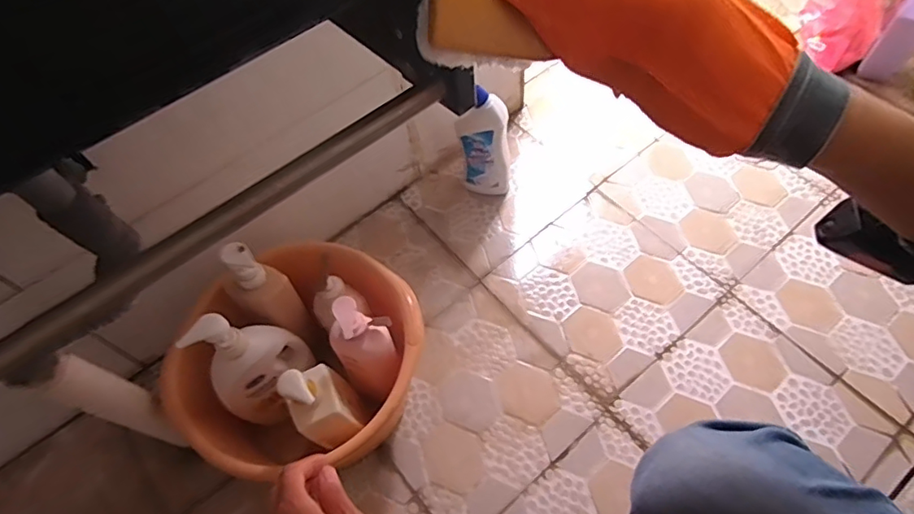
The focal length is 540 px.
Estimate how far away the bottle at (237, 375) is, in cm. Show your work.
Edge pixels: (174, 345), (283, 401)
Physical size ≈ 17.1 cm
Size in the image = √((283 − 174)² + (401 − 345)²) = 123 px
Depth = focal length × physical size / size in the image = 540 × 17.1 / 123 = 75.1 cm
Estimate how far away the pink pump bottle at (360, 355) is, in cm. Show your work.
Edge pixels: (336, 298), (389, 395)
Physical size ≈ 15.5 cm
Size in the image = √((389 − 336)² + (395 − 298)²) = 111 px
Depth = focal length × physical size / size in the image = 540 × 15.5 / 111 = 75.4 cm
